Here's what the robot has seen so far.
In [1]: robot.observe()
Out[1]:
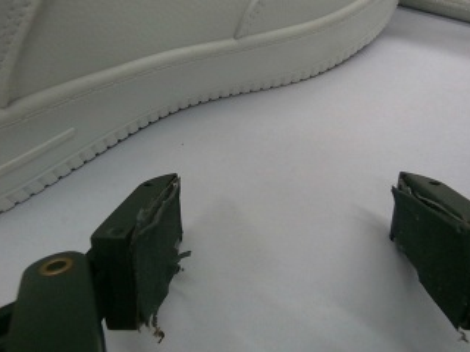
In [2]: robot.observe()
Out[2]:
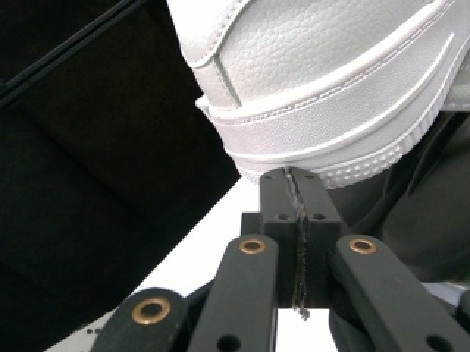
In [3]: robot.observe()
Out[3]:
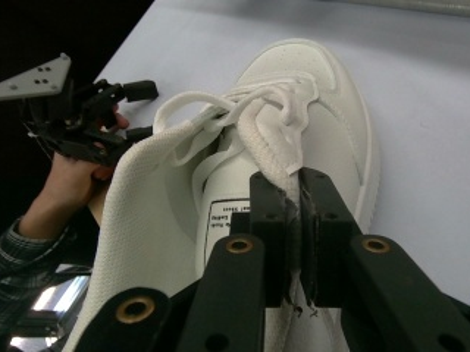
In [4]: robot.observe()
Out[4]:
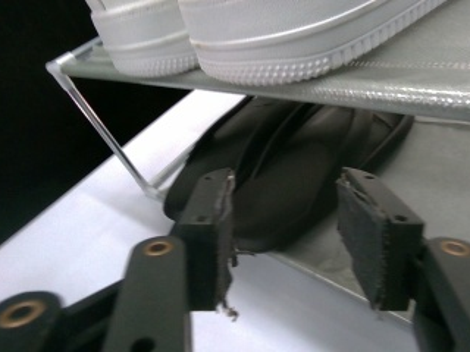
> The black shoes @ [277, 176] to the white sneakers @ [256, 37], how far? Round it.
0.21 meters.
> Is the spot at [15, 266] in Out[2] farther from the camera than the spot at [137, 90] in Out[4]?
No.
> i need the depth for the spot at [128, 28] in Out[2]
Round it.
1.06 meters.
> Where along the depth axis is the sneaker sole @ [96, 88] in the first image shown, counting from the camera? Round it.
0.11 meters.
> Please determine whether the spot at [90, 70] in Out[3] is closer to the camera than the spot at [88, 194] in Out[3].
No.
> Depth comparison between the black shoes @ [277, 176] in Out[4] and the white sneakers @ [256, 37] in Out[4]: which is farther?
The black shoes.
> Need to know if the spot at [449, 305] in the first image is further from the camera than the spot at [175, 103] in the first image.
No.
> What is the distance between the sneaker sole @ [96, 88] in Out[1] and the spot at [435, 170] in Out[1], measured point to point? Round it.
0.13 meters.
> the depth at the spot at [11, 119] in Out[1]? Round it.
0.10 meters.
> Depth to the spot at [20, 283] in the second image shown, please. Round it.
1.07 meters.
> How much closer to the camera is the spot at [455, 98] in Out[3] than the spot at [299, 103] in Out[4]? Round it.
0.18 meters.
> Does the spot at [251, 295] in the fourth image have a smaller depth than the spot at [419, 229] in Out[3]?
No.
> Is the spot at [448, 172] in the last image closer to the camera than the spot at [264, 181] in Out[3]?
No.
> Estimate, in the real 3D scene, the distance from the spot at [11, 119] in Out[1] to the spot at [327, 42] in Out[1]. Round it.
0.13 meters.
